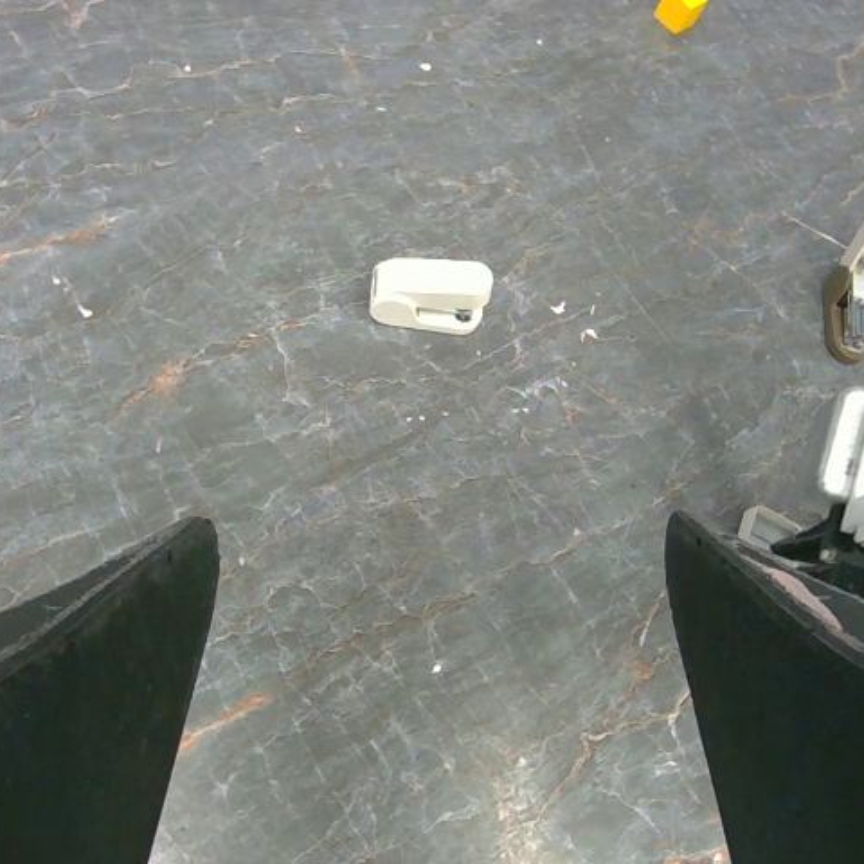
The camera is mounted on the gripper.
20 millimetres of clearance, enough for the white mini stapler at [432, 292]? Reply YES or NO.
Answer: NO.
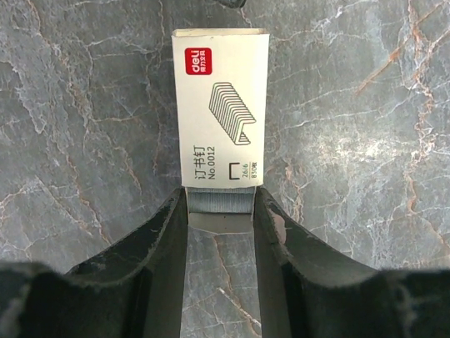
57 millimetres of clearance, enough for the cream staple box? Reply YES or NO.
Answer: YES.
